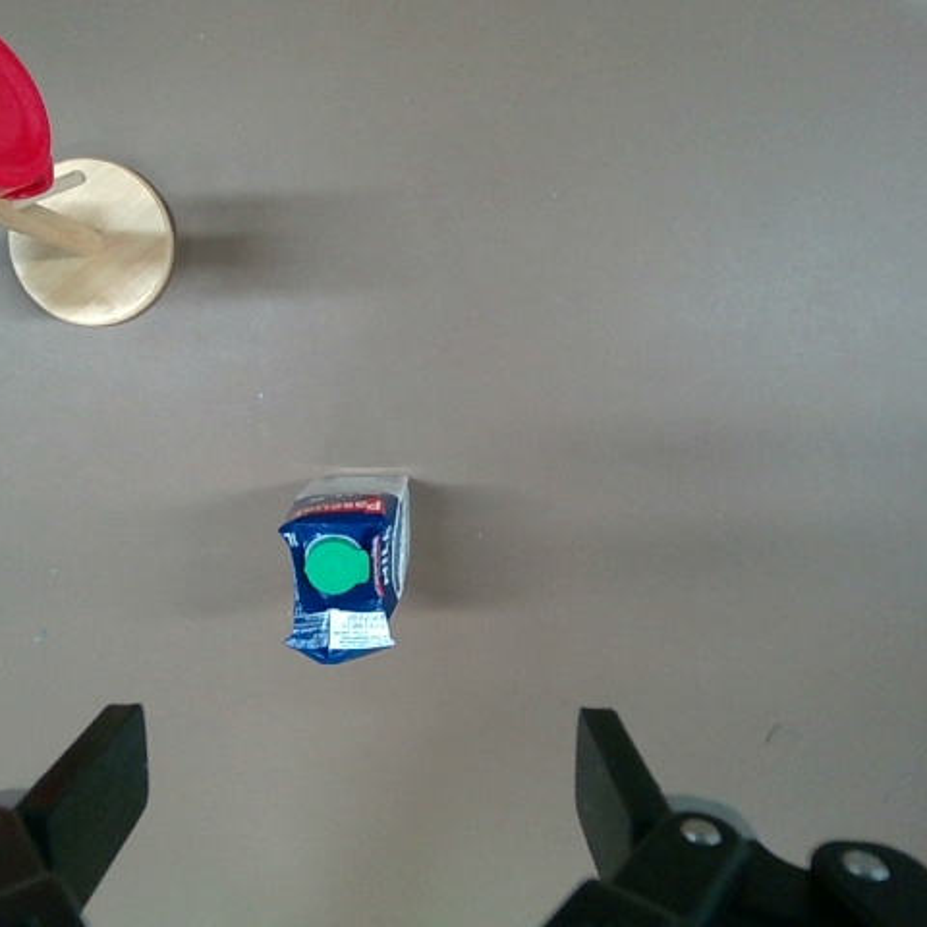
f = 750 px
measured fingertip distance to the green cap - 254 mm
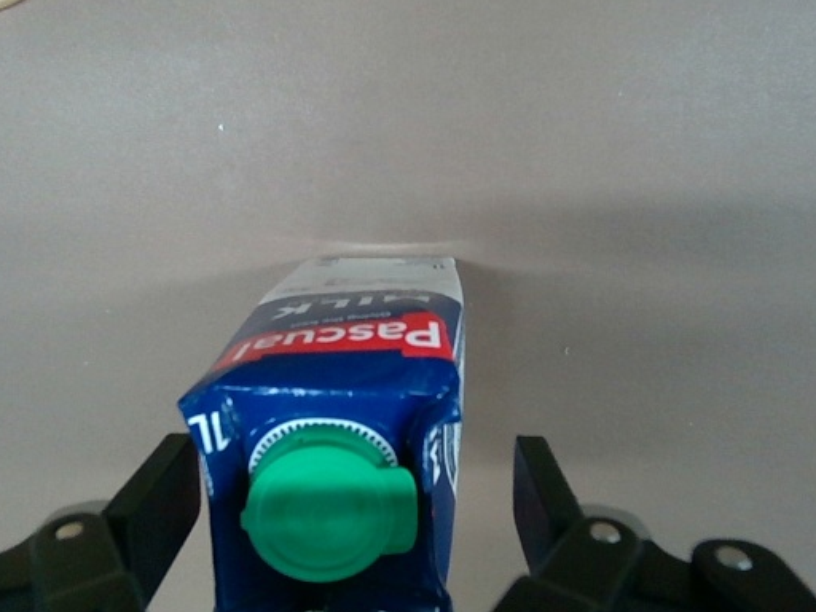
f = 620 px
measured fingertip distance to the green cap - 42 mm
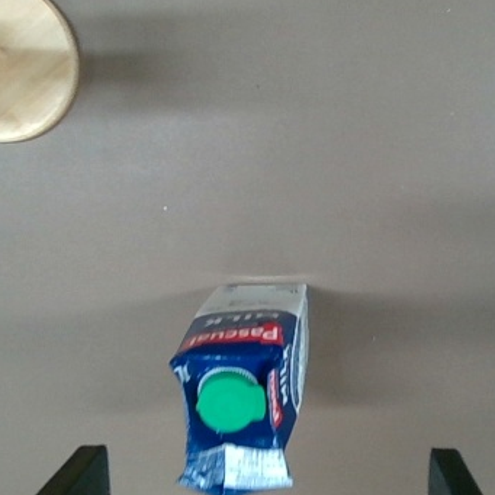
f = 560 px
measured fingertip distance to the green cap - 133 mm
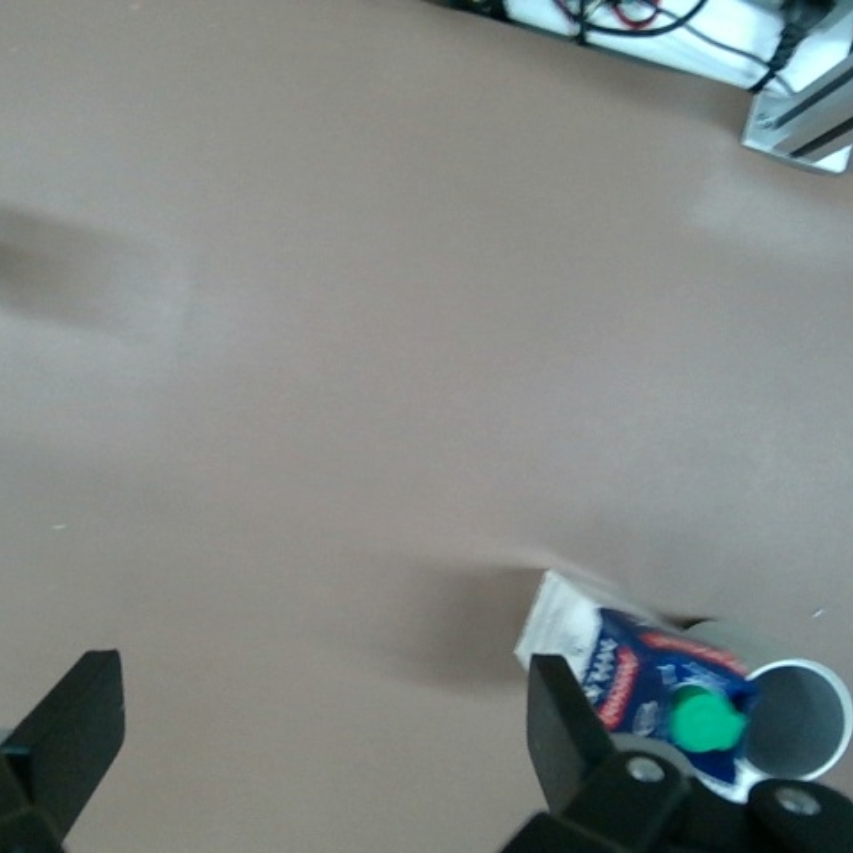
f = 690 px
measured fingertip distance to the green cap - 251 mm
